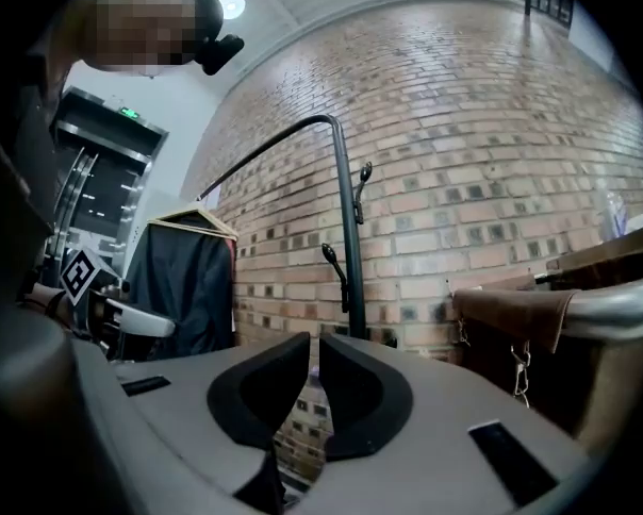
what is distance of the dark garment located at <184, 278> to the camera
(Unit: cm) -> 57.5 cm
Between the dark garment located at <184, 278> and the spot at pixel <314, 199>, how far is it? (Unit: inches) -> 25.6 in
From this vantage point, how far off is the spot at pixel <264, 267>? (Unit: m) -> 0.660 m
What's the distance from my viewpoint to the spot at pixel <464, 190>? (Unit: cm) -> 35.6 cm
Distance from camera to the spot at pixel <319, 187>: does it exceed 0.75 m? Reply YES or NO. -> NO
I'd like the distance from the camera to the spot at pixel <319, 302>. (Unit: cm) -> 51.8 cm
